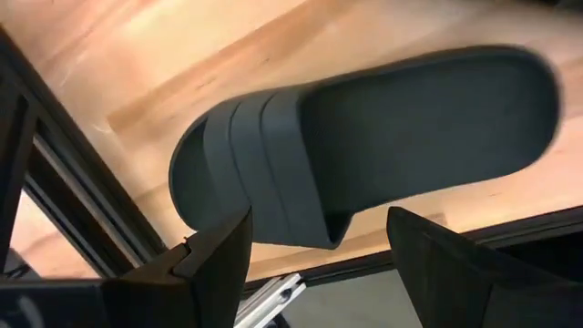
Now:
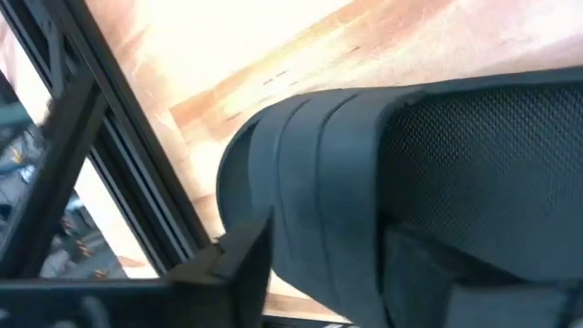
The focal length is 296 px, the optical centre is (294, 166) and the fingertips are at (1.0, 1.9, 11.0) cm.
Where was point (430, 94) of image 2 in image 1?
[327, 85]
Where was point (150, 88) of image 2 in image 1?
[82, 98]
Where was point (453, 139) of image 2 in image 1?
[343, 117]
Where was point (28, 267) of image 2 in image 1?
out of view
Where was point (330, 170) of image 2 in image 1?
[274, 142]
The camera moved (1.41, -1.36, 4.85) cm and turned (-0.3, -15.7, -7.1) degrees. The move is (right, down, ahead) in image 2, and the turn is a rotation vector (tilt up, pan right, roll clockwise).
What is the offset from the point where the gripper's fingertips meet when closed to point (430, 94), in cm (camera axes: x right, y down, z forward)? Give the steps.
Same point in image 1: (327, 85)
Lens distortion: small
With the camera's turn undone = (327, 85) rotated by (0.3, 15.7, 7.1) degrees = (425, 87)
Parallax in y = 87 - 94 = -7 px, too small to triangulate
Depth by eye: about 10.3 cm
Right of the camera = (x - centre x) * depth / focal length = (430 - 294) * 10.3 / 296 = 4.7 cm
Down from the camera = (y - centre y) * depth / focal length = (94 - 166) * 10.3 / 296 = -2.5 cm
Offset = (right, down, depth) - fingertips = (4.7, -2.5, 10.3) - (1.0, 1.9, 11.0) = (3.7, -4.4, -0.7) cm
Between the fingers? no
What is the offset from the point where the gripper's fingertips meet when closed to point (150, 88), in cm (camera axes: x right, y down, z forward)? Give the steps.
Same point in image 1: (82, 98)
Lens distortion: small
With the camera's turn undone = (82, 98) rotated by (0.3, 15.7, 7.1) degrees = (195, 88)
Parallax in x = 195 - 150 = 45 px
Pixels from centre = 195 - 294 = -99 px
Depth = (focal length * move right - pixels from centre * move ahead) / parallax = (296 * 1.41 - (-99) * 4.85) / 45 = (417.36 - (-480.15)) / 45 = 897.51 / 45 = 19.9 cm
Right of the camera = (x - centre x) * depth / focal length = (150 - 294) * 19.9 / 296 = -9.7 cm
Down from the camera = (y - centre y) * depth / focal length = (88 - 166) * 19.9 / 296 = -5.2 cm
Offset = (right, down, depth) - fingertips = (-9.7, -5.2, 19.9) - (1.0, 1.9, 11.0) = (-10.7, -7.1, 8.9) cm
Between the fingers? no
